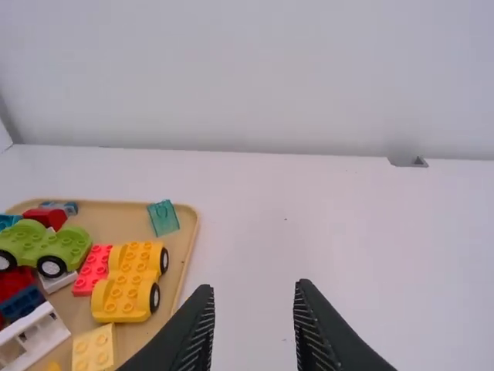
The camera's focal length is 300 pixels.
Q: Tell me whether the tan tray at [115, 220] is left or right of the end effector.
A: Looks like left.
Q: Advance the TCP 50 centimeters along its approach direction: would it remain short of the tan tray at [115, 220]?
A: No.
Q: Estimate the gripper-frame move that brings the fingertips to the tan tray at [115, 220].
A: You'd move 18.9 centimeters to the left, 14.7 centimeters down and 27.9 centimeters forward.
